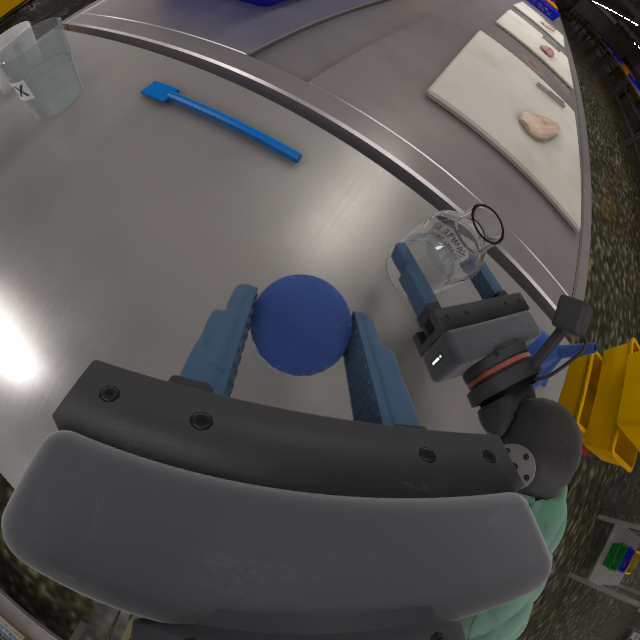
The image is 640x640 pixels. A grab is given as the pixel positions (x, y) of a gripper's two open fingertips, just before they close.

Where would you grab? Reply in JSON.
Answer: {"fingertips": [[205, 124], [222, 110]]}

